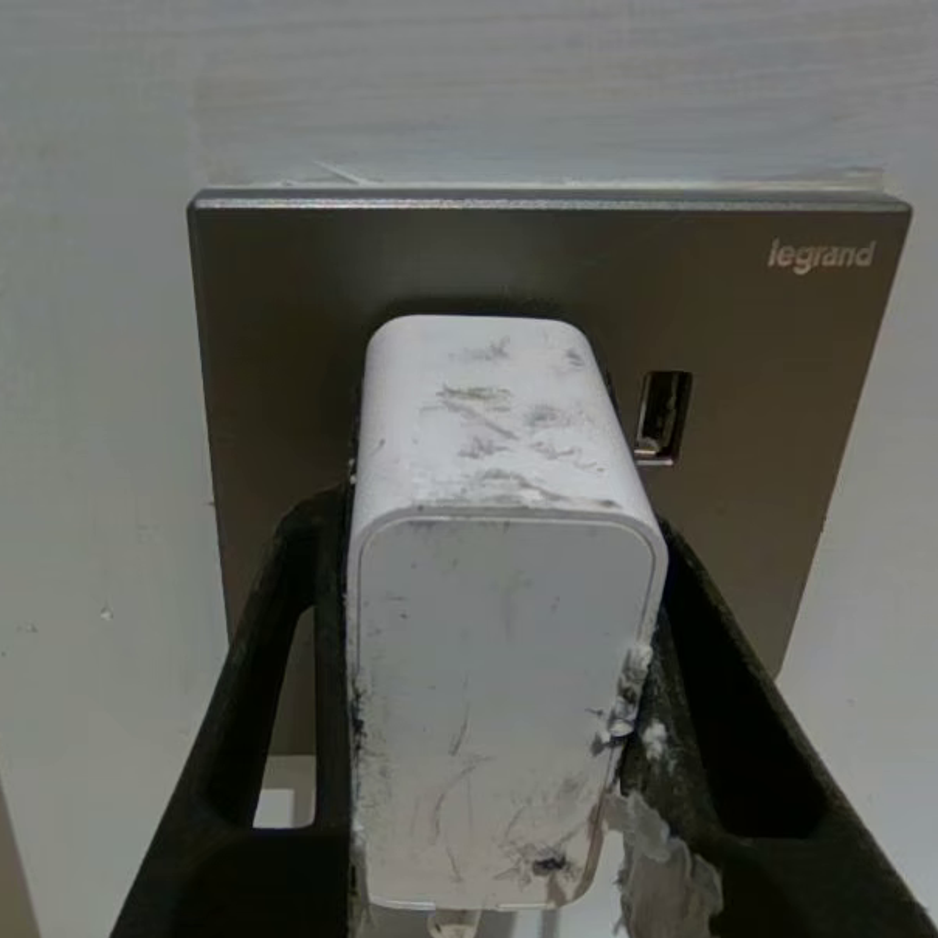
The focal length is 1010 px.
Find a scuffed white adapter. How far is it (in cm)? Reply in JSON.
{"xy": [503, 620], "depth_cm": 10.1}
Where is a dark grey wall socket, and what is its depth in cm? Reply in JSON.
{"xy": [789, 357], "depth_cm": 13.5}
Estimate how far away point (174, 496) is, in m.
0.152
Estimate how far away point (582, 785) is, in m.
0.114
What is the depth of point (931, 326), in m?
0.140
